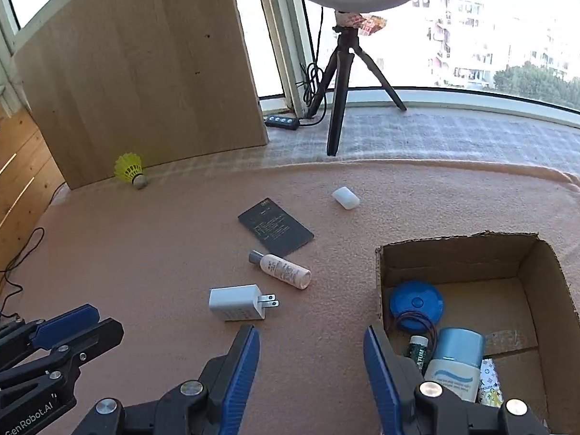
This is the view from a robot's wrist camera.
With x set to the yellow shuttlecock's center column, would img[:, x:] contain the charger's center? yes
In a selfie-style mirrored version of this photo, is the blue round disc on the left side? yes
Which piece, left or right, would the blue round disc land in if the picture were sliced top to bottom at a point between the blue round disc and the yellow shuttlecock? right
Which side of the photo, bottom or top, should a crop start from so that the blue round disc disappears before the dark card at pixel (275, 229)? bottom
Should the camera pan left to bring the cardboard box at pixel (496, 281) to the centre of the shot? no
